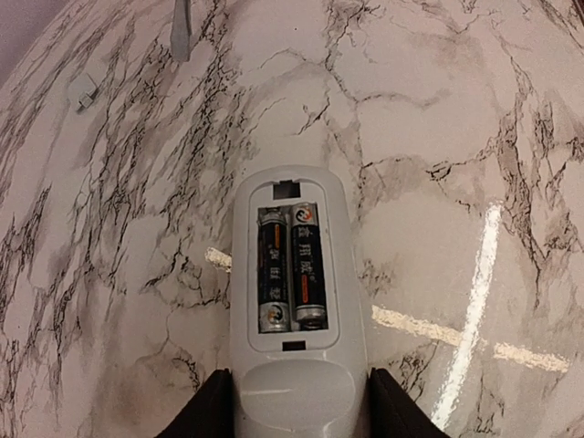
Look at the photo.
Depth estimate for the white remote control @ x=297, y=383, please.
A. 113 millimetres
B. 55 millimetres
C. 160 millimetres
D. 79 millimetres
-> D. 79 millimetres
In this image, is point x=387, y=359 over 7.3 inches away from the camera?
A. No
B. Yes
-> A. No
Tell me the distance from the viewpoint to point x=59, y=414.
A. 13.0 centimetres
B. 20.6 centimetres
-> A. 13.0 centimetres
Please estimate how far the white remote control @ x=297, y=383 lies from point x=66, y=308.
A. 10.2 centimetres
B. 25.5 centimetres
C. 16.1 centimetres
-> C. 16.1 centimetres
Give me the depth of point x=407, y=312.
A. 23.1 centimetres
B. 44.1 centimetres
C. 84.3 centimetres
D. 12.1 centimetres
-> D. 12.1 centimetres
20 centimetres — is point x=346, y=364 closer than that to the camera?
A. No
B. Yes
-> B. Yes
